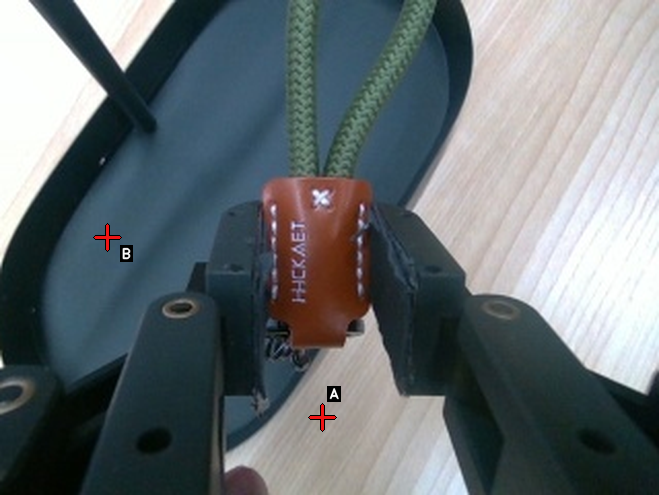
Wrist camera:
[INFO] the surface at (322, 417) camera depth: 227 mm
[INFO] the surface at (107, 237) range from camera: 230 mm
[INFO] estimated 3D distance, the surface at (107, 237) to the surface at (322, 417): 147 mm
